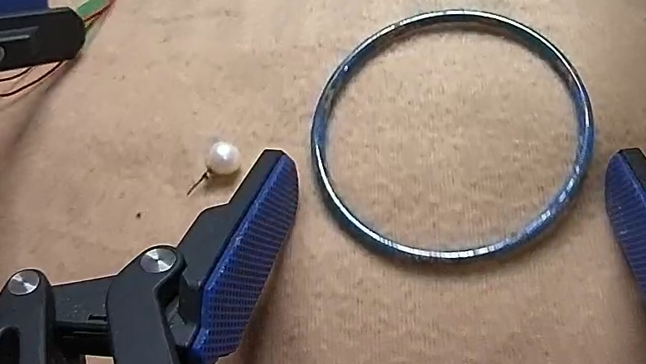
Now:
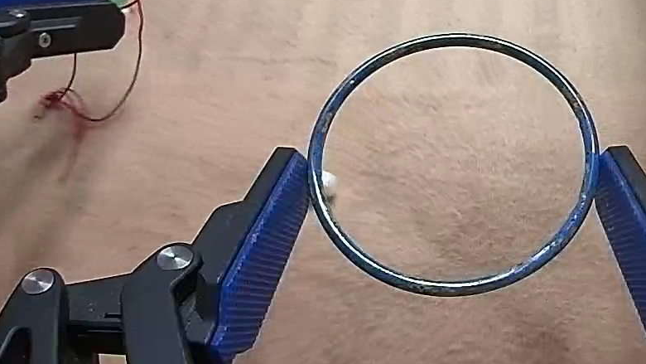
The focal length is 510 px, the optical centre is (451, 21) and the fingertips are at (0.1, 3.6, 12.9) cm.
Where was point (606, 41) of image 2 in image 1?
out of view
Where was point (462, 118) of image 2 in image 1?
[388, 62]
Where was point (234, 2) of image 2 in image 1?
out of view
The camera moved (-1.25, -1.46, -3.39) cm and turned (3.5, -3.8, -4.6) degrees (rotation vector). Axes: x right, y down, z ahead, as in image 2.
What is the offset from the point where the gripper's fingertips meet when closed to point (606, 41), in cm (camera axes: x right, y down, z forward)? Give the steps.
Match in image 1: out of view, so can't triangulate
Depth: about 19.2 cm
Right of the camera: about 6.0 cm
Down from the camera: about 0.8 cm
From the fingertips = (right, down, depth) - fingertips = (6.0, 0.8, 19.2) - (0.1, 3.6, 12.9) = (5.9, -2.8, 6.3) cm
Between the fingers? no
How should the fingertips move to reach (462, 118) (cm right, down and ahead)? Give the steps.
Match in image 1: (388, 62)
Lens distortion: small
Corrected for the turn = (388, 62) rotated by (-3.5, 3.8, 4.6) degrees = (417, 89)
Disparity in x = 417 - 462 = -45 px
Pixels from centre = 417 - 451 = -34 px
Depth = (focal length * move right - pixels from centre * move ahead) / disparity = (510 * (-1.25) - (-34) * (-3.39)) / (-45) = (-637.5 - 115.26) / (-45) = -752.76 / (-45) = 16.7 cm
Right of the camera = (x - centre x) * depth / focal length = (462 - 451) * 16.7 / 510 = 0.4 cm
Down from the camera = (y - centre y) * depth / focal length = (118 - 21) * 16.7 / 510 = 3.2 cm
From the fingertips = (right, down, depth) - fingertips = (0.4, 3.2, 16.7) - (0.1, 3.6, 12.9) = (0.3, -0.4, 3.8) cm
Between the fingers? no
